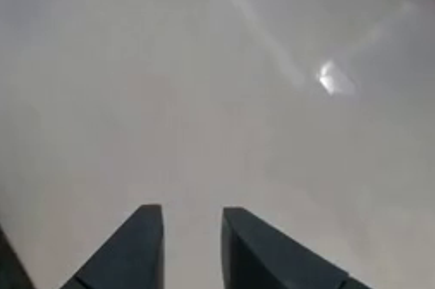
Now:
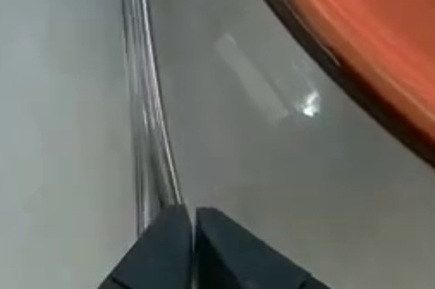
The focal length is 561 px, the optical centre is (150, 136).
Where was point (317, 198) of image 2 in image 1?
[349, 20]
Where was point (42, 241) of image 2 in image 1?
[176, 64]
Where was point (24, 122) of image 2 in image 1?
out of view
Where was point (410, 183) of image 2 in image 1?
[402, 6]
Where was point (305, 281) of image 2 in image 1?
on the gripper
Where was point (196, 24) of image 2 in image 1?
out of view
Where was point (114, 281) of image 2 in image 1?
on the gripper
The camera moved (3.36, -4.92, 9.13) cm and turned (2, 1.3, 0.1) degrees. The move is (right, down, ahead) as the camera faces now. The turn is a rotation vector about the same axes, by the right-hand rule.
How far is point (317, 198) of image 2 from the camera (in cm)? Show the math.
Match in image 1: (349, 20)
Lens distortion: small
With the camera's turn undone = (349, 20) rotated by (-2, -1.3, -0.1) degrees = (333, 41)
Parallax in y = 41 - 198 = -157 px
Pixels from centre = 41 - 136 = -95 px
Depth = (focal length · move down - pixels from centre · move ahead) / parallax = (561 · (-4.92) - (-95) · 9.13) / (-157) = (-2760.12 - (-867.35)) / (-157) = -1892.77 / (-157) = 12.1 cm
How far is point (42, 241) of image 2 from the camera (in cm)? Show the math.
Match in image 1: (176, 64)
Lens distortion: small
With the camera's turn undone = (176, 64) rotated by (-2, -1.3, -0.1) degrees = (163, 84)
Parallax in y = 84 - 241 = -157 px
Pixels from centre = 84 - 136 = -52 px
Depth = (focal length · move down - pixels from centre · move ahead) / parallax = (561 · (-4.92) - (-52) · 9.13) / (-157) = (-2760.12 - (-474.76)) / (-157) = -2285.36 / (-157) = 14.6 cm
